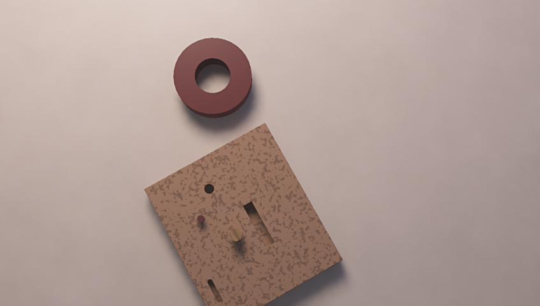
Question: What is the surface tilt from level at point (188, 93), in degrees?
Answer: approximately 0°

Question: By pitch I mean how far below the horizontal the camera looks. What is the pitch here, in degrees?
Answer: approximately 82°

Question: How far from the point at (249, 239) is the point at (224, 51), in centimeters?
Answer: approximately 17 centimeters

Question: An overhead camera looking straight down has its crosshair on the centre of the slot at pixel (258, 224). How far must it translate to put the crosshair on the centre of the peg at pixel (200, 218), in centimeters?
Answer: approximately 5 centimeters

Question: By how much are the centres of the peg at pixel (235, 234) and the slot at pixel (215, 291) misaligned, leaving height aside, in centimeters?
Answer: approximately 5 centimeters

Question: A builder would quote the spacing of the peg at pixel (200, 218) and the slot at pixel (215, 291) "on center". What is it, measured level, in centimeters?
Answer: approximately 6 centimeters

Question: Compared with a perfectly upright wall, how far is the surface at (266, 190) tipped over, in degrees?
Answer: approximately 90°

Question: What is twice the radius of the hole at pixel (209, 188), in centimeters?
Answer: approximately 1 centimeter

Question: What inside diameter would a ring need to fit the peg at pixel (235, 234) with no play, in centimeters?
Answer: approximately 1 centimeter

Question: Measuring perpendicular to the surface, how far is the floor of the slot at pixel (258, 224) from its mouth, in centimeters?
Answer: approximately 1 centimeter

